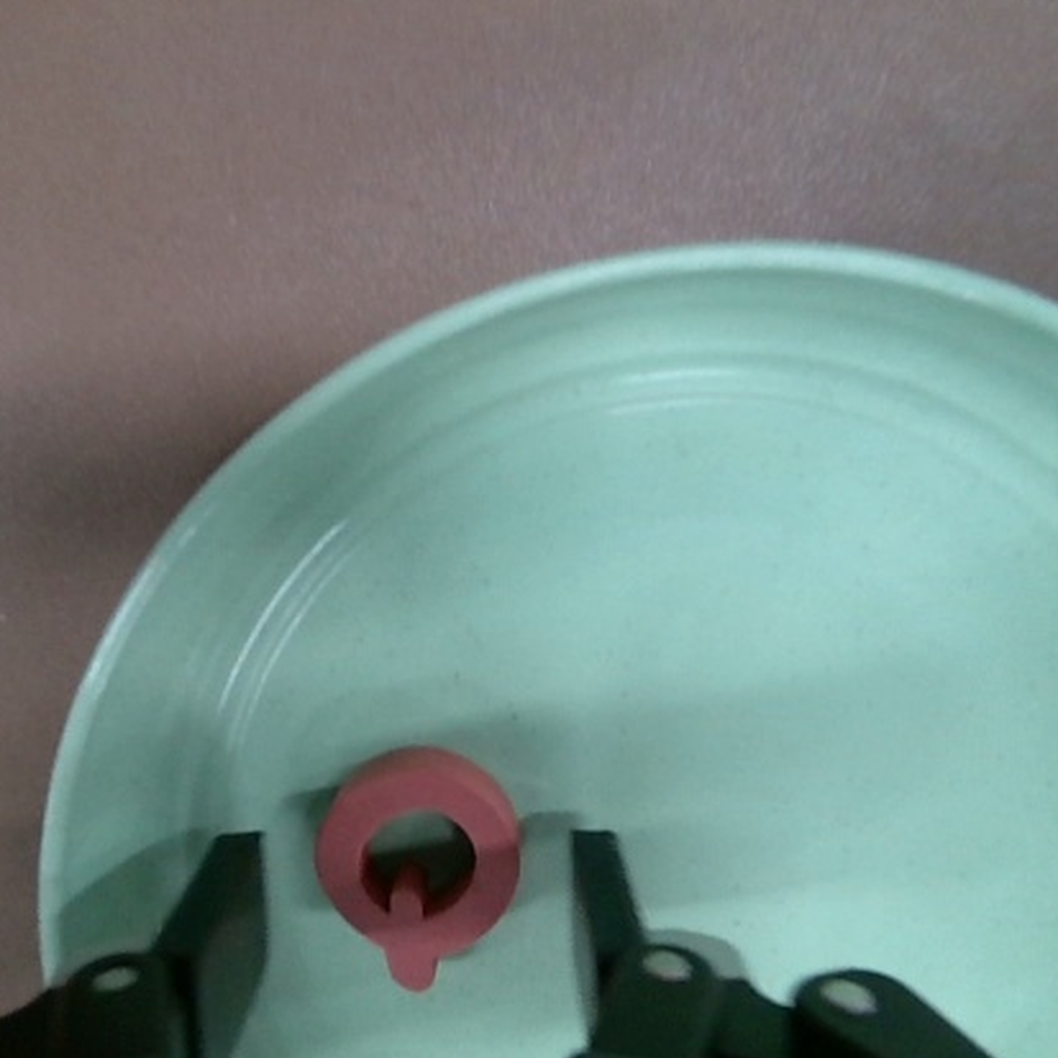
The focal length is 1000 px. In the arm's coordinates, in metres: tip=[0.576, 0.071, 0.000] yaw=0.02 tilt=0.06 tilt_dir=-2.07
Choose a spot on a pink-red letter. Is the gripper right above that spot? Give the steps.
Pink-red letter: pixel (411, 856)
Where the gripper would land: (414, 879)
Gap right in the picture ≈ -0.001 m
Gap up in the picture ≈ 0.003 m
Picture right, in the arm's axes = (cos(yaw), sin(yaw)) = (cos(0.02), sin(0.02)) = (1.000, 0.020)
Picture up, in the arm's axes = (-sin(yaw), cos(yaw)) = (-0.020, 1.000)
Move = gap right × picture right + gap up × picture up = -0.001 × (1.000, 0.020) + 0.003 × (-0.020, 1.000) = (-0.001, 0.003) m
Target = tip + move = (0.576, 0.071) + (-0.001, 0.003) = (0.575, 0.074) m
Distance to move = √((-0.001)² + 0.003²) = 0.003 m
Lined up (within 0.02 m)? 0.003 < 0.02, so yes
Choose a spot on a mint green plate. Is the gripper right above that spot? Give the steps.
Mint green plate: pixel (882, 672)
Where the gripper would land: (414, 879)
Gap right in the picture ≈ 0.076 m
Gap up in the picture ≈ 0.035 m
Picture right, in the arm's axes = (cos(yaw), sin(yaw)) = (cos(0.02), sin(0.02)) = (1.000, 0.020)
Picture up, in the arm's axes = (-sin(yaw), cos(yaw)) = (-0.020, 1.000)
Move = gap right × picture right + gap up × picture up = 0.076 × (1.000, 0.020) + 0.035 × (-0.020, 1.000) = (0.075, 0.037) m
Target = tip + move = (0.576, 0.071) + (0.075, 0.037) = (0.651, 0.108) m
Distance to move = √(0.075² + 0.037²) = 0.084 m
Lined up (within 0.02 m)? 0.084 ≥ 0.02, so no
